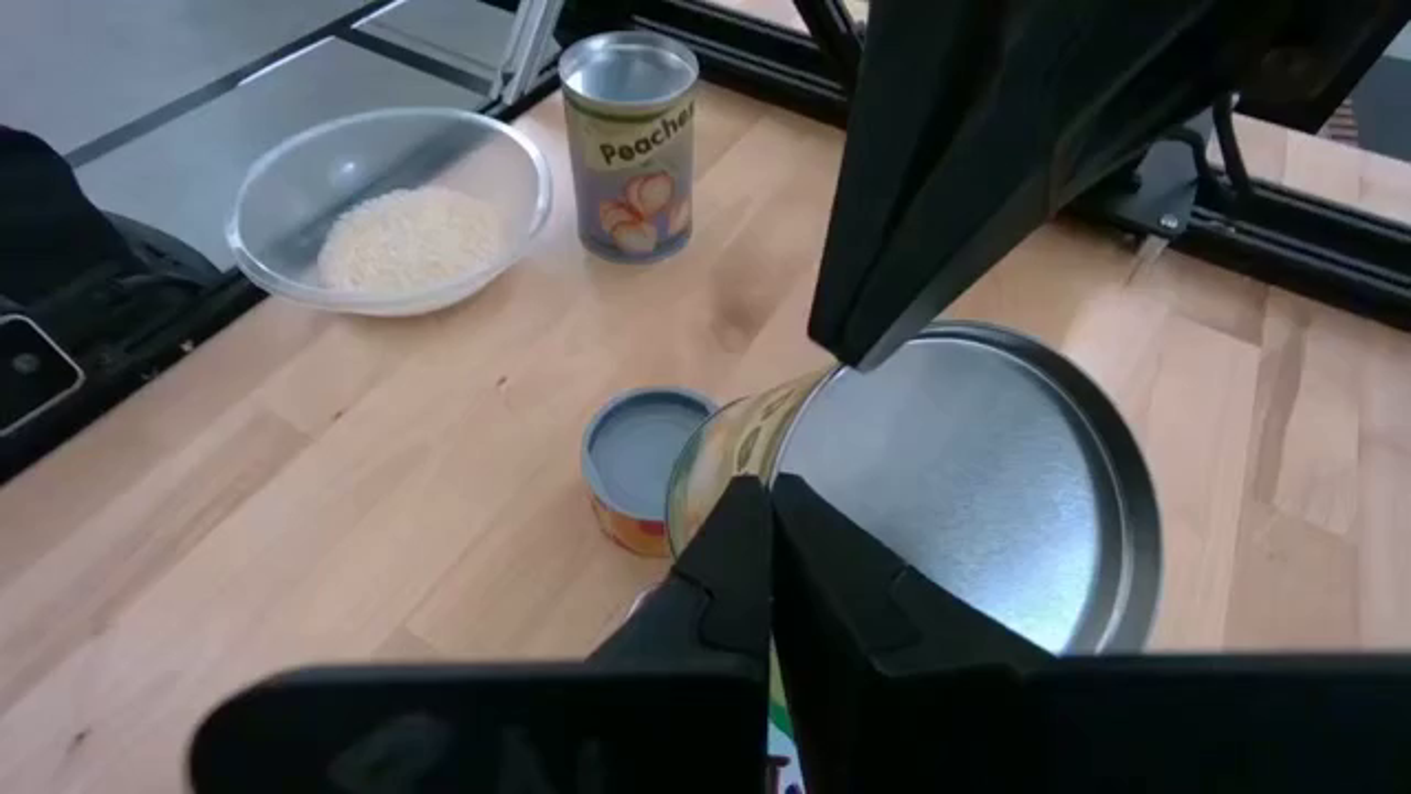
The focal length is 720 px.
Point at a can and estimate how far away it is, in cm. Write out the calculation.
Location: (629, 69)
Endpoints: (569, 146), (693, 146)
Apparent span = 693 − 569 = 124 px
Physical span ≈ 6.2 cm
Depth = focal length × physical span ÷ apparent span = 720 × 6.2 ÷ 124 = 36.0 cm
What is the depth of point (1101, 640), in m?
0.13
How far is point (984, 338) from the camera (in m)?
0.14
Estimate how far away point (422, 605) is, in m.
0.28
